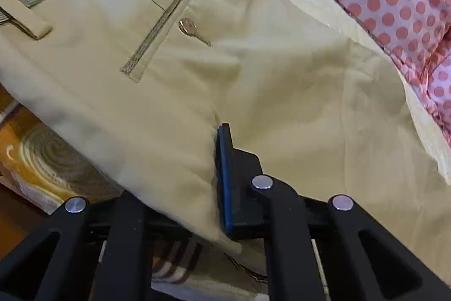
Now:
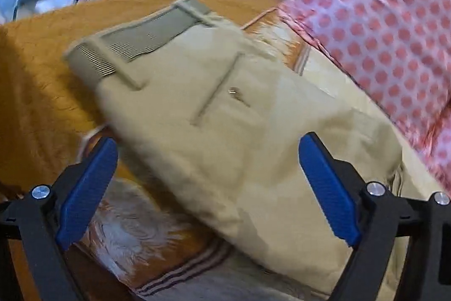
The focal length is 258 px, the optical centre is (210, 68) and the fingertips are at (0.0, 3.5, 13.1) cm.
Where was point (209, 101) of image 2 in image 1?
[149, 41]
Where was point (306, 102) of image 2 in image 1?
[293, 31]
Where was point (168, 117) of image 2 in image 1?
[88, 70]
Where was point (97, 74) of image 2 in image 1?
out of view
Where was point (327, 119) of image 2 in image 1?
[320, 54]
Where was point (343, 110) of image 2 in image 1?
[339, 42]
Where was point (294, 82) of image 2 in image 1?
[276, 2]
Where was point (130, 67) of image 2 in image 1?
[33, 11]
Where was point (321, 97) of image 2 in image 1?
[310, 24]
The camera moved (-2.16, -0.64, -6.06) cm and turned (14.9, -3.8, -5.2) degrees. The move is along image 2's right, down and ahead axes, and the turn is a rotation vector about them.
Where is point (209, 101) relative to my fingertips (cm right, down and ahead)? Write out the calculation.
In image 1: (149, 41)
Lens distortion: small
Without the rotation = (149, 41) rotated by (-14.9, 3.8, 5.2) degrees = (166, 104)
Shift in x = 166 - 209 = -43 px
Pixels from centre = 166 - 210 = -44 px
Depth = (focal length × move right - pixels from centre × move ahead) / shift = (258 × (-2.16) - (-44) × (-6.06)) / (-43) = (-557.28 - 266.64) / (-43) = -823.92 / (-43) = 19.2 cm
Right of the camera = (x - centre x) × depth / focal length = (209 - 210) × 19.2 / 258 = -0.1 cm
Down from the camera = (y - centre y) × depth / focal length = (101 - 68) × 19.2 / 258 = 2.5 cm
Offset = (right, down, depth) - fingertips = (-0.1, 2.5, 19.2) - (0.0, 3.5, 13.1) = (-0.1, -1.0, 6.1) cm
Between the fingers? no
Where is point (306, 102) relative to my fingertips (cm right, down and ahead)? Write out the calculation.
In image 1: (293, 31)
Lens distortion: small
Without the rotation = (293, 31) rotated by (-14.9, 3.8, 5.2) degrees = (312, 107)
Shift in x = 312 - 306 = 6 px, too small to triangulate
Estimated depth ≈ 26.7 cm
Right of the camera ≈ 10.5 cm
Down from the camera ≈ 3.7 cm
Offset = (right, down, depth) - fingertips = (10.5, 3.7, 26.7) - (0.0, 3.5, 13.1) = (10.5, 0.2, 13.6) cm
Between the fingers? no
